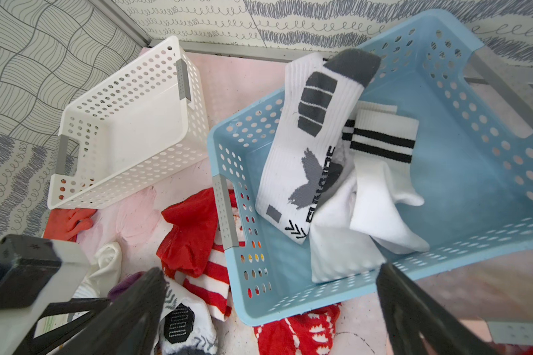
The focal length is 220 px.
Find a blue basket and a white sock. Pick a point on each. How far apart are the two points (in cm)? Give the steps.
Blue basket: at (502, 185), depth ~ 22.5 cm
White sock: at (323, 87), depth ~ 22.2 cm
Offset across the image ~ 20.4 cm
Depth offset = 22.5 - 22.2 = 0.3 cm
Total distance = sqrt(offset across the image**2 + depth offset**2) = sqrt(20.4**2 + 0.3**2) = 20.4 cm
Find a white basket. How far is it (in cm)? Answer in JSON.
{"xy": [137, 125], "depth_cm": 47.9}
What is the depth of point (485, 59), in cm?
19.7
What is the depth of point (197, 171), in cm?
38.5
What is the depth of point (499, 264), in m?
0.212
